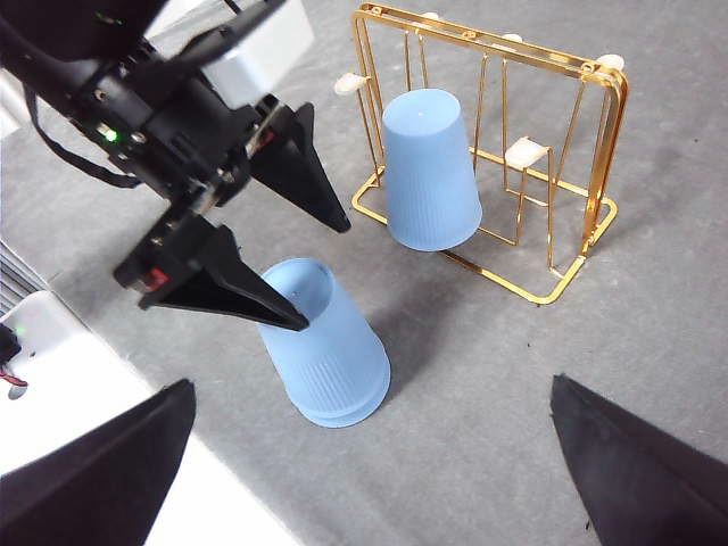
Operator: Please estimate how far point x=419, y=393 lies from point x=88, y=510. [cm]
Robot: 33.4 centimeters
Operator: Please estimate how far point x=356, y=472 lies from point x=522, y=67. [cm]
Robot: 49.1 centimeters
Operator: Please estimate how far point x=300, y=386 lies from point x=131, y=440. [cm]
Robot: 27.0 centimeters
Operator: Is point x=88, y=510 at a shallower depth than point x=522, y=67? Answer yes or no.
Robot: yes
Operator: How much farther than point x=131, y=440 is point x=419, y=393 from the camera? [cm]
Robot: 30.8 centimeters
Operator: From where the camera is, is point x=300, y=386 the more distant one compared to point x=582, y=311? Answer yes or no.
Robot: no
Operator: Could you estimate how far point x=356, y=472 is from the camera? [cm]
Robot: 37.7 centimeters
